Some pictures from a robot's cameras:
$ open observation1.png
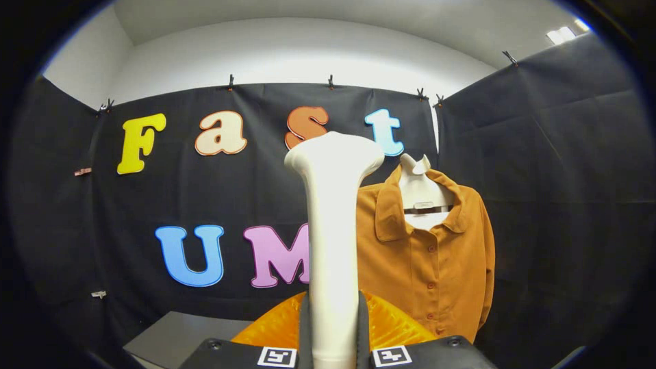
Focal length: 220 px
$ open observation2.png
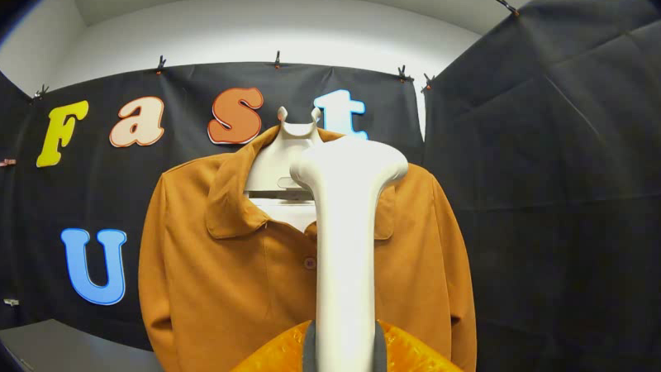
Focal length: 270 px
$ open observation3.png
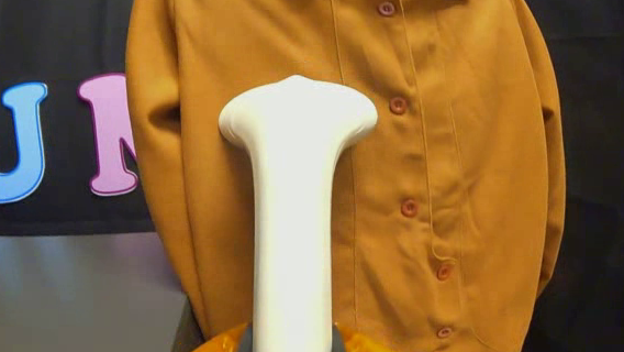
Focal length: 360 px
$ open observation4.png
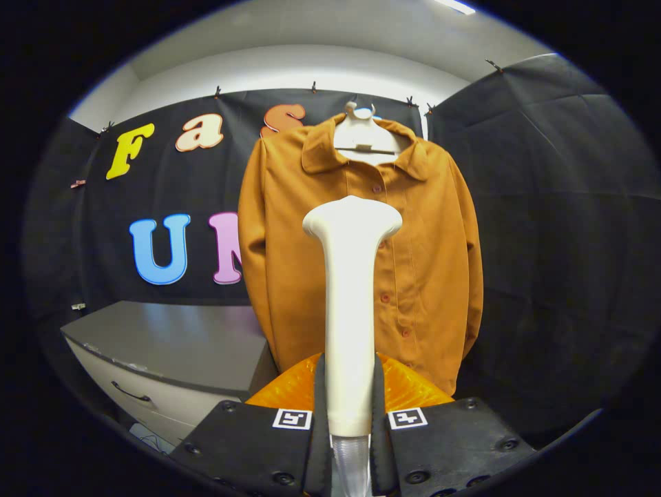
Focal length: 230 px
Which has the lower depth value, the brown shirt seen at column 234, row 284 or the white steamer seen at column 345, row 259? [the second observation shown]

The white steamer

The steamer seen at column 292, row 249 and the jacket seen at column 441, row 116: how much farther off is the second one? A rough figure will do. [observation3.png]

Approximately 166 millimeters

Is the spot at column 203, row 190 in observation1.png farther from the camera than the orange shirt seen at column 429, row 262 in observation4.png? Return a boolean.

True

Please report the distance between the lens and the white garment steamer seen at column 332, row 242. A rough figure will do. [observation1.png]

Approximately 130 millimeters

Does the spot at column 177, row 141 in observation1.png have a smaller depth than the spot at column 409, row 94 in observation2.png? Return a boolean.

True

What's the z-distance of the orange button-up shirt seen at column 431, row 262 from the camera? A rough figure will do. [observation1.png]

Approximately 398 millimeters

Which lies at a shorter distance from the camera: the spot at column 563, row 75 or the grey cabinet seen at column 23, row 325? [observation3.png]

The grey cabinet seen at column 23, row 325

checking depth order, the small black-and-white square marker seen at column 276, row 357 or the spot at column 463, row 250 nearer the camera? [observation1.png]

The small black-and-white square marker seen at column 276, row 357

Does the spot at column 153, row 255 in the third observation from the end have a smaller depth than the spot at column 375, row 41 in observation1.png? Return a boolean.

True

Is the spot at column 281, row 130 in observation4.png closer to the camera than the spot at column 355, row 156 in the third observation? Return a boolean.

False

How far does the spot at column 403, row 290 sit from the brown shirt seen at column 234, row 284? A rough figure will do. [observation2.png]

Approximately 194 millimeters

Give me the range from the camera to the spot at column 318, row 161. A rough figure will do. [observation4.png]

Approximately 345 millimeters

